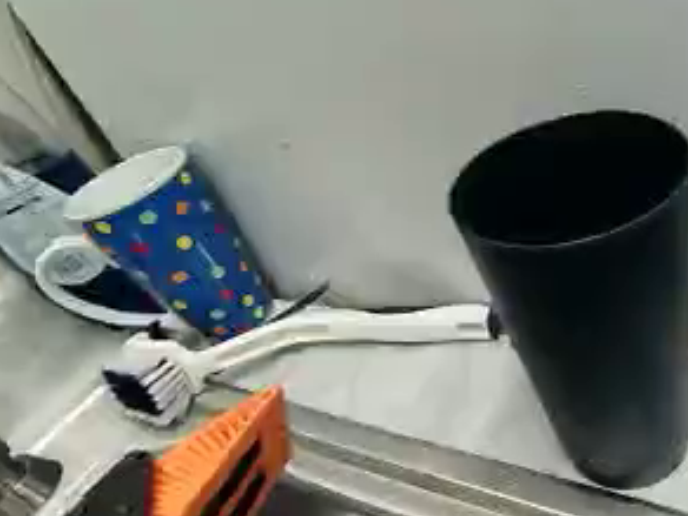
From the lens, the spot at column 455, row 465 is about 0.31 m away.
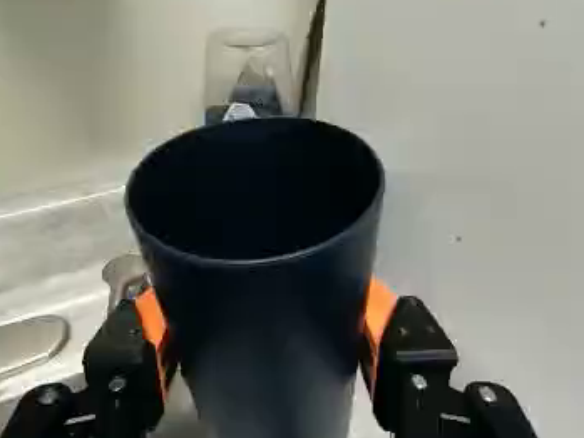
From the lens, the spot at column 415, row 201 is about 0.32 m away.
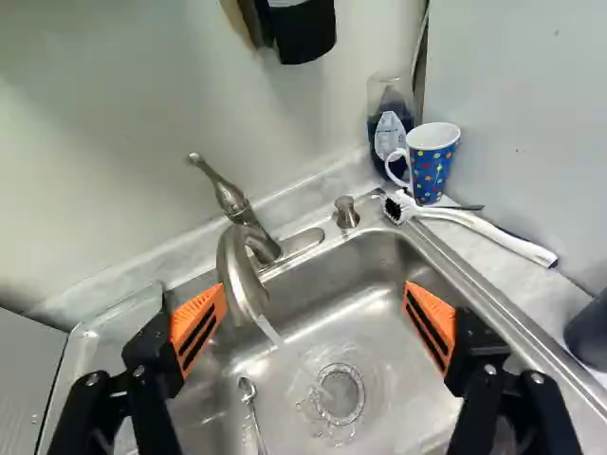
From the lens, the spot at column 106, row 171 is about 0.38 m away.
